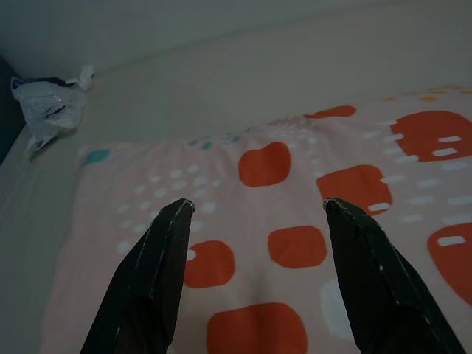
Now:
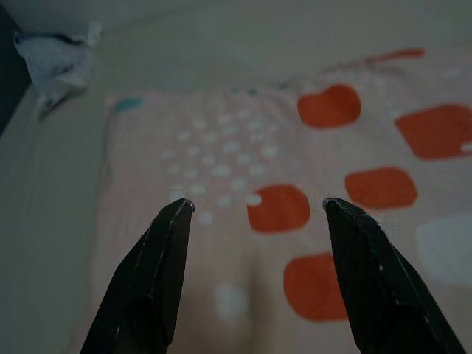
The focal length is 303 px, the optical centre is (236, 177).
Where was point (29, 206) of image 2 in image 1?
[13, 246]
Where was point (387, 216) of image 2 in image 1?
[299, 274]
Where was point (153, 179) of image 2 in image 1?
[106, 233]
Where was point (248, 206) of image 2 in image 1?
hidden
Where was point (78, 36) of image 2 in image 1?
[71, 79]
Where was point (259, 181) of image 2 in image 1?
[196, 236]
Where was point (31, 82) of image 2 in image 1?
[25, 123]
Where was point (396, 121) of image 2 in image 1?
[317, 180]
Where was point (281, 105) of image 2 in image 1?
[226, 161]
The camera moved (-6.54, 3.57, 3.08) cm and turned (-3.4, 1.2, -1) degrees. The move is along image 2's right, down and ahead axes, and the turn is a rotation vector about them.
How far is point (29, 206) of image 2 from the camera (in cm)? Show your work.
In image 1: (13, 246)
Lens distortion: small
With the camera's turn undone = (13, 246) rotated by (3.4, -1.2, 1) degrees = (5, 224)
Disparity in x = 5 - 29 = -24 px
Pixels from centre = 5 - 236 = -231 px
Depth = (focal length × move right - pixels from centre × move ahead) / disparity = (303 × (-6.54) - (-231) × 3.08) / (-24) = (-1981.62 - (-711.48)) / (-24) = -1270.14 / (-24) = 52.9 cm
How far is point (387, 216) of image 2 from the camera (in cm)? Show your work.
In image 1: (299, 274)
Lens distortion: small
With the camera's turn undone = (299, 274) rotated by (3.4, -1.2, 1) degrees = (290, 255)
Disparity in x = 290 - 387 = -97 px
Pixels from centre = 290 - 236 = 54 px
Depth = (focal length × move right - pixels from centre × move ahead) / disparity = (303 × (-6.54) - 54 × 3.08) / (-97) = (-1981.62 - 166.32) / (-97) = -2147.94 / (-97) = 22.1 cm
